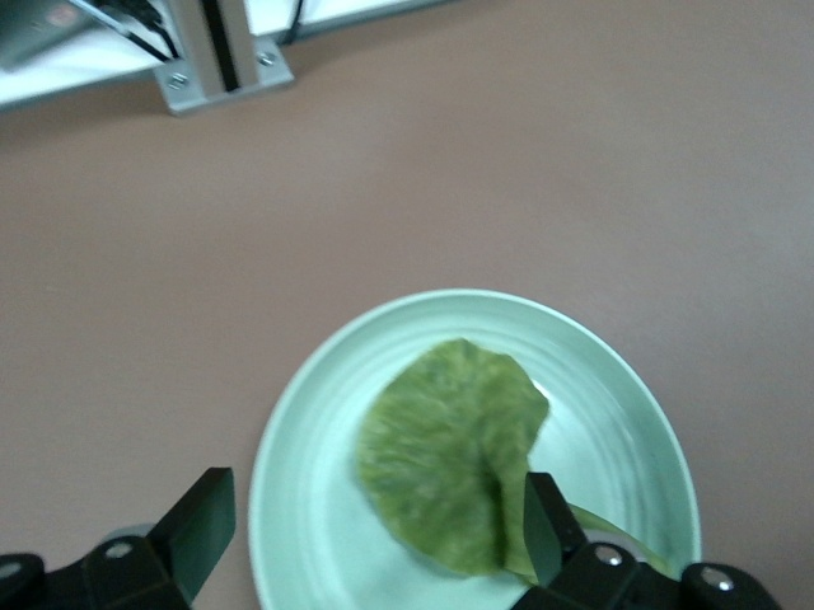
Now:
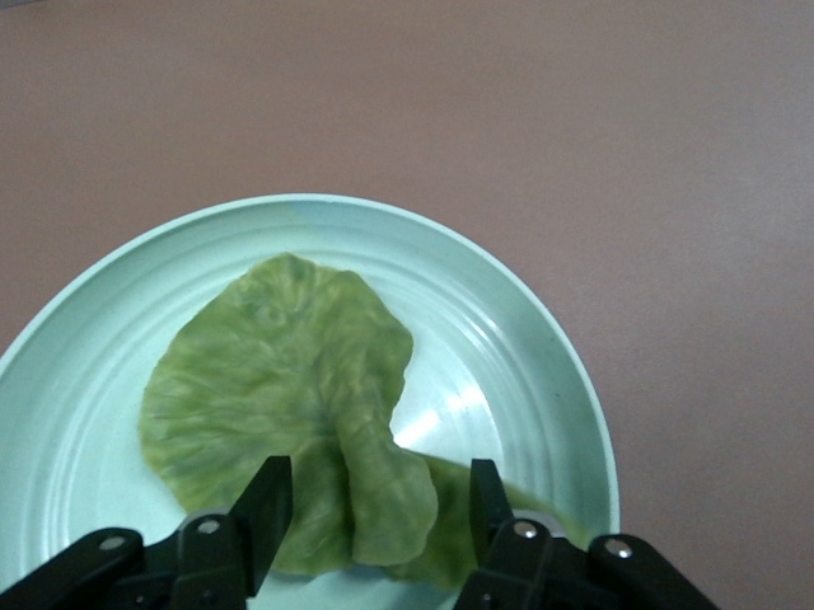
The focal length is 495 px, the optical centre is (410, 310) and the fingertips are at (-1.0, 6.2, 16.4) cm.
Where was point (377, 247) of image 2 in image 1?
[516, 329]
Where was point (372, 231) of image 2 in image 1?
[514, 318]
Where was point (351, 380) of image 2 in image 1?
[516, 441]
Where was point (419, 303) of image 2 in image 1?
[547, 374]
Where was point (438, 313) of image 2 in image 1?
[561, 383]
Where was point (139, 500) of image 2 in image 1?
[355, 502]
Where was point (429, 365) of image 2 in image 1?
[555, 424]
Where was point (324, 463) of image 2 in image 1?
[483, 497]
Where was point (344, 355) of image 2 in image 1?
[508, 421]
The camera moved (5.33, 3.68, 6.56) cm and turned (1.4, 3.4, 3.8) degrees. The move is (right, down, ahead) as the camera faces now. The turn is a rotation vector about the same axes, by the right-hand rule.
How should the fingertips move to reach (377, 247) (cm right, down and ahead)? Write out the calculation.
Same point in image 1: (516, 329)
Lens distortion: small
Without the rotation = (516, 329) rotated by (-1.4, -3.4, -3.8) degrees = (487, 335)
Parallax in x = 487 − 377 = 110 px
Pixels from centre = 487 − 410 = 77 px
Depth = (focal length × move right − pixels from centre × move ahead) / parallax = (495 × 5.33 − 77 × 6.56) / 110 = (2638.35 − 505.12) / 110 = 2133.23 / 110 = 19.4 cm
Right of the camera = (x − centre x) × depth / focal length = (377 − 410) × 19.4 / 495 = -1.3 cm
Down from the camera = (y − centre y) × depth / focal length = (247 − 310) × 19.4 / 495 = -2.5 cm
Offset = (right, down, depth) − fingertips = (-1.3, -2.5, 19.4) − (-1.0, 6.2, 16.4) = (-0.3, -8.7, 3.0) cm
Would closing now pinch that exact spot? no
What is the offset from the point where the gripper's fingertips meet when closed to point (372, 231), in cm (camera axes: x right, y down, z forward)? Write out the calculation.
Same point in image 1: (514, 318)
Lens distortion: small
Without the rotation = (514, 318) rotated by (-1.4, -3.4, -3.8) degrees = (484, 324)
Parallax in x = 484 − 372 = 112 px
Pixels from centre = 484 − 410 = 74 px
Depth = (focal length × move right − pixels from centre × move ahead) / parallax = (495 × 5.33 − 74 × 6.56) / 112 = (2638.35 − 485.44) / 112 = 2152.91 / 112 = 19.2 cm
Right of the camera = (x − centre x) × depth / focal length = (372 − 410) × 19.2 / 495 = -1.5 cm
Down from the camera = (y − centre y) × depth / focal length = (231 − 310) × 19.2 / 495 = -3.1 cm
Offset = (right, down, depth) − fingertips = (-1.5, -3.1, 19.2) − (-1.0, 6.2, 16.4) = (-0.5, -9.3, 2.8) cm
Would closing now pinch that exact spot? no
